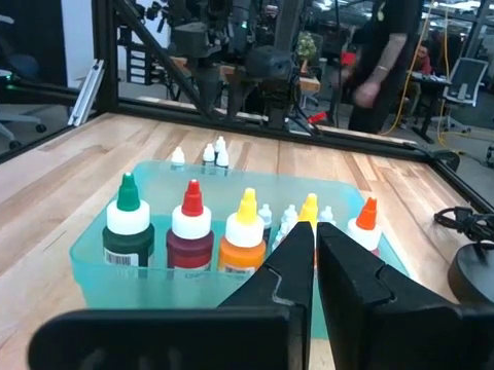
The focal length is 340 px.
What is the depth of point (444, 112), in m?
3.977
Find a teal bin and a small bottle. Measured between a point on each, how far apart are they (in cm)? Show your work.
Teal bin: pixel (119, 287), depth ≈ 21.9 cm
Small bottle: pixel (129, 231), depth ≈ 21.7 cm
Difference across the image ≈ 3.8 cm
Depth difference = 21.9 − 21.7 = 0.2 cm
Total distance = √(difference across the image² + depth difference²) = √(3.8² + 0.2²) = 3.8 cm
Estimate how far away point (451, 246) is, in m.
0.446
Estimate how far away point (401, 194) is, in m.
0.576
